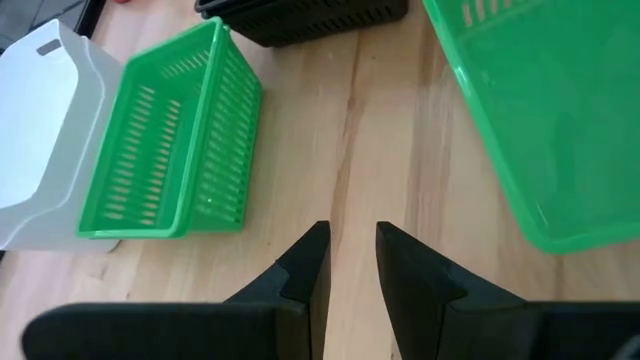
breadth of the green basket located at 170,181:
120 mm.
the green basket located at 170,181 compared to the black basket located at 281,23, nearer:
The black basket.
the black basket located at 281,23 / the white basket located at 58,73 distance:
220 mm.
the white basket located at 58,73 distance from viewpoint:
295 mm.
